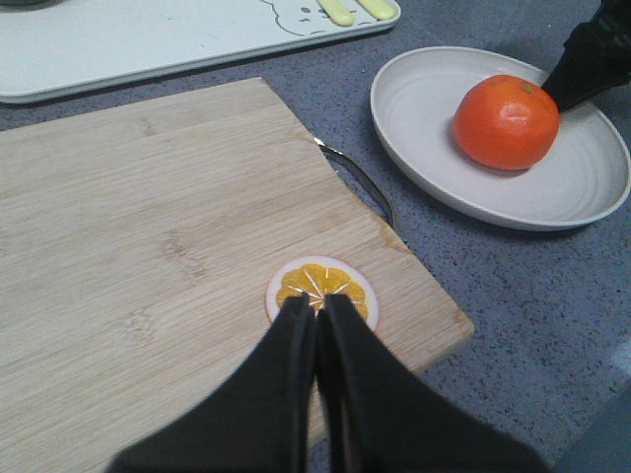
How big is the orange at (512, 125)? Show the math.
True size ≈ 7.0 cm
Edges: (462, 100), (551, 145)
Size in pixels = sqrt((551 - 462)^2 + (145 - 100)^2) = 100 px
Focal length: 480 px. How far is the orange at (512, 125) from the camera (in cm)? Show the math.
Distance = focal length * true size / size in pixels = 480 * 7.0 / 100 = 33.6 cm
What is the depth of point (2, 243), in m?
0.245
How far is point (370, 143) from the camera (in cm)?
36.9
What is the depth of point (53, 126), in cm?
30.3
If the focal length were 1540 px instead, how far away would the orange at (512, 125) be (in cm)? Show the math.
Distance = focal length * true size / size in pixels = 1540 * 7.0 / 100 = 107.8 cm
